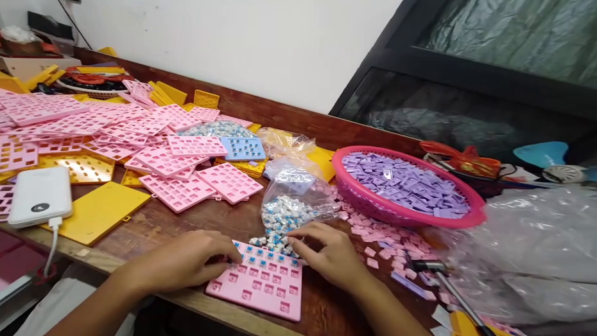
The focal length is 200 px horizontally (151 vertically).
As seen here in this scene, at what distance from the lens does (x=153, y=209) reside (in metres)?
0.357

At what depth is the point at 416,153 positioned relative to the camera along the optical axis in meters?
0.853

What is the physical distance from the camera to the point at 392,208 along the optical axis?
0.495m

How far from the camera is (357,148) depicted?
0.702 metres

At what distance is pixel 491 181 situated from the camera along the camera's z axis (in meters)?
0.709

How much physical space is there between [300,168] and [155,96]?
23.78 inches

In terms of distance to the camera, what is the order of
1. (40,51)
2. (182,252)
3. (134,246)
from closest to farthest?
(182,252) < (134,246) < (40,51)

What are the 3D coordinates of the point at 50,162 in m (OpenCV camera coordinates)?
(-0.509, -0.011, 0.314)

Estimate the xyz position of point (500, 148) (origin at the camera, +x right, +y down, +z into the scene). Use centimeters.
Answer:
(73.6, -10.8, 96.5)

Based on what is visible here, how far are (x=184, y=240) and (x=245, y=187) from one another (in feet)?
0.772

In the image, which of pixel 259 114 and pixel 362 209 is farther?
pixel 259 114

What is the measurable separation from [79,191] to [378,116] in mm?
1026

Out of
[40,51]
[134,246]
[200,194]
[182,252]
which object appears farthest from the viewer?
[40,51]

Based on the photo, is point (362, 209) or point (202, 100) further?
point (202, 100)

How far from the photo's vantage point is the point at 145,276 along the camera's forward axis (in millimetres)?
205

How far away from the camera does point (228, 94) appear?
2.328 feet

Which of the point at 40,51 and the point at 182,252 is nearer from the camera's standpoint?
the point at 182,252

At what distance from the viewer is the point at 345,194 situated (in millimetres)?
594

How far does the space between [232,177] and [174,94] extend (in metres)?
0.582

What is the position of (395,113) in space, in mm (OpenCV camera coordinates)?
(367, -288, 894)

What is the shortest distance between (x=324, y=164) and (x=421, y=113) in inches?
18.83

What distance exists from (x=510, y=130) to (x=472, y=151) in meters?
0.223

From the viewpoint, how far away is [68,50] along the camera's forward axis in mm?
561
